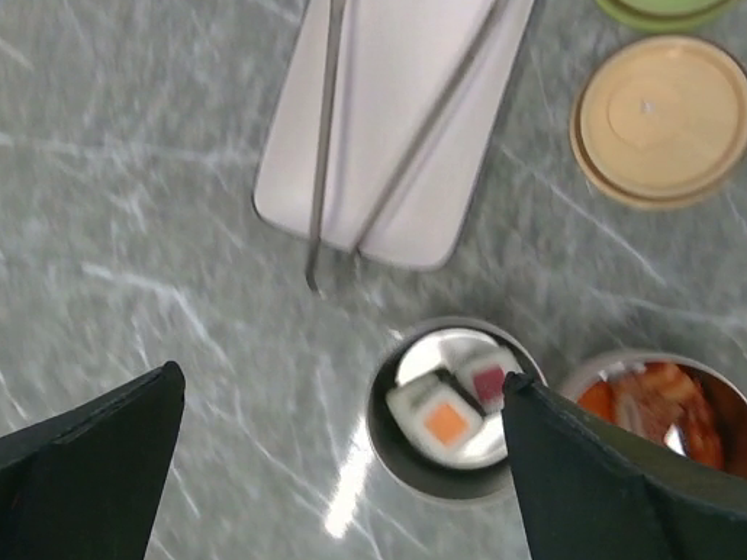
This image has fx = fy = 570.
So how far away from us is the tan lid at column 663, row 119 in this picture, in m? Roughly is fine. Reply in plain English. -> In this image, the depth of the tan lid at column 663, row 119 is roughly 0.37 m.
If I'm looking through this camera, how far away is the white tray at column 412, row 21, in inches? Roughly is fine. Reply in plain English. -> The z-distance from the camera to the white tray at column 412, row 21 is 16 in.
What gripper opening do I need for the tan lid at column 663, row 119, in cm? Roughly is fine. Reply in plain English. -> To fit around the tan lid at column 663, row 119, the fingers should spread 11 cm.
